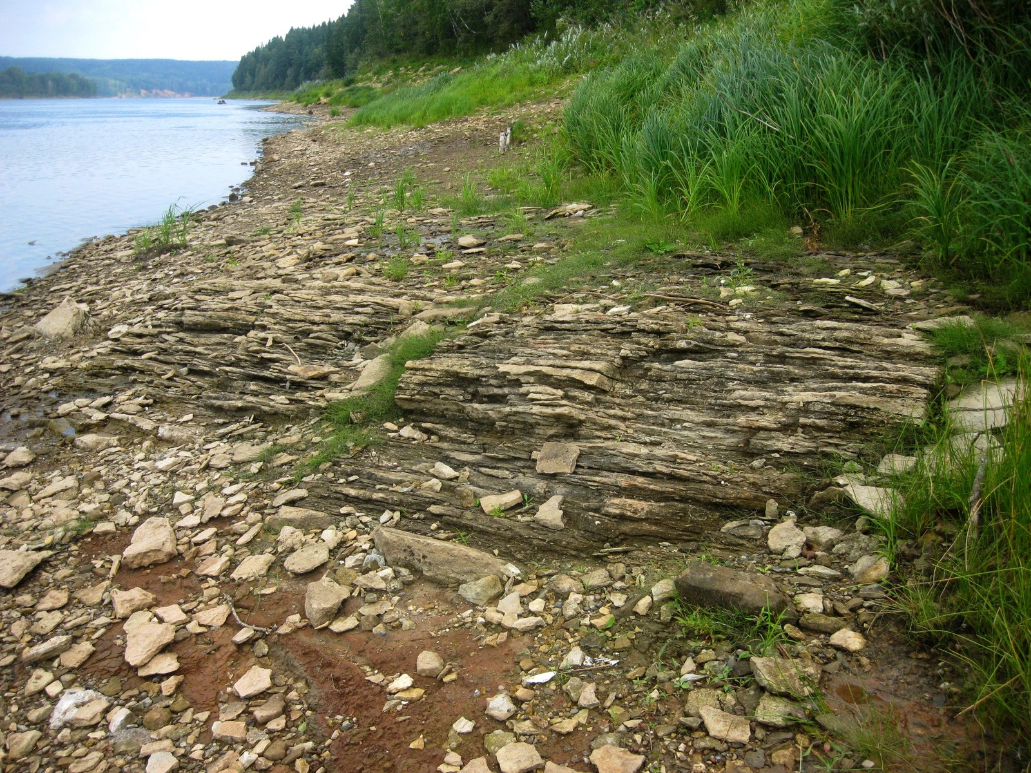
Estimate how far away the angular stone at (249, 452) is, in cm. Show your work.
Edge pixels: (233, 449), (270, 447)
Physical span ≈ 23.8 cm
Span in the image = √((270 − 233)² + (449 − 447)²) = 37 px
Focal length ≈ 680 px
Depth = focal length × physical span ÷ span in the image = 680 × 23.8 ÷ 37 = 437.4 cm
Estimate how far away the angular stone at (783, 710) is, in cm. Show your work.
Edge pixels: (759, 702), (805, 718)
Physical span ≈ 14.7 cm
Span in the image = √((805 − 759)² + (718 − 702)²) = 49 px
Depth = focal length × physical span ÷ span in the image = 680 × 14.7 ÷ 49 = 204.0 cm
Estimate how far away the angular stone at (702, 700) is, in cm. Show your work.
Edge pixels: (683, 708), (721, 708)
Physical span ≈ 12.0 cm
Span in the image = 721 − 683 = 38 px
Depth = focal length × physical span ÷ span in the image = 680 × 12.0 ÷ 38 = 214.7 cm
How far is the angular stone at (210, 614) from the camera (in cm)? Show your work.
Edge pixels: (195, 620), (230, 609)
Physical span ≈ 16.4 cm
Span in the image = √((230 − 195)² + (620 − 609)²) = 37 px
Depth = focal length × physical span ÷ span in the image = 680 × 16.4 ÷ 37 = 301.4 cm
